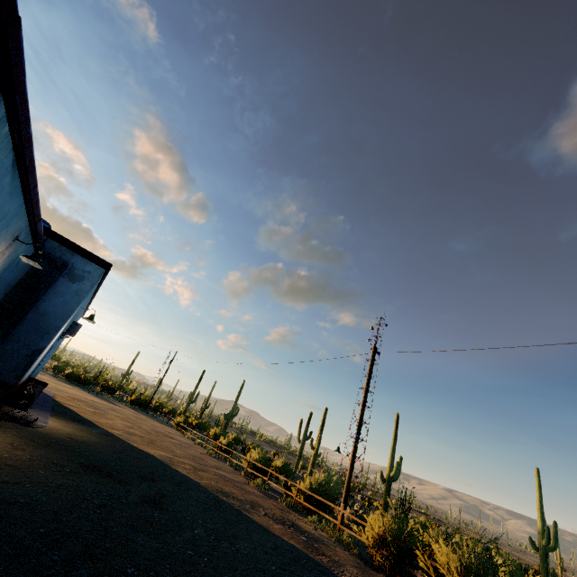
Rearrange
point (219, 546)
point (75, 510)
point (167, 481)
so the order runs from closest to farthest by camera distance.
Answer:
1. point (75, 510)
2. point (219, 546)
3. point (167, 481)

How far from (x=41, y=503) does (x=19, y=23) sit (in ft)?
18.6

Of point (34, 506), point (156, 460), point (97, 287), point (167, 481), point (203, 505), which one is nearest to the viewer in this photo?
point (34, 506)

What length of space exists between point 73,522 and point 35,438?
4429 millimetres

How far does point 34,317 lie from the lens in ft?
27.8

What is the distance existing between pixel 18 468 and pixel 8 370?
4.41 metres

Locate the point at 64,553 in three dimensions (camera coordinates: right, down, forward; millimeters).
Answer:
(-2451, 2895, 3156)

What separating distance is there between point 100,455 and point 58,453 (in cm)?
142

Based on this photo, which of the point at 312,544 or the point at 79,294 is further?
the point at 79,294

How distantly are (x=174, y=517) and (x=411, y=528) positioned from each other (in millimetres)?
7300

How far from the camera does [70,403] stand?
16.6 meters

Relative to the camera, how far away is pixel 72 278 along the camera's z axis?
923cm

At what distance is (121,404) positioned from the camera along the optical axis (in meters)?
35.5

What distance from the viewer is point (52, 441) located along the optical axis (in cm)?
721

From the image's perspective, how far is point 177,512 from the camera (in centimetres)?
573

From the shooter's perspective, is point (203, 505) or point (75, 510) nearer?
point (75, 510)

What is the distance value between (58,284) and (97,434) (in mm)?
5812

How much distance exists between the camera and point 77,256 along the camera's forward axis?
371 inches

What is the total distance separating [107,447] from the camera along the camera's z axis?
8.89m

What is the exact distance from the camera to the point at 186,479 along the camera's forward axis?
875 cm

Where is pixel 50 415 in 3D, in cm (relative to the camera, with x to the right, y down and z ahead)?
(-875, 465, 1059)

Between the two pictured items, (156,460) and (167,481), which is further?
(156,460)

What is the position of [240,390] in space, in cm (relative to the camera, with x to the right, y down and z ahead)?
(-786, 1668, 4703)
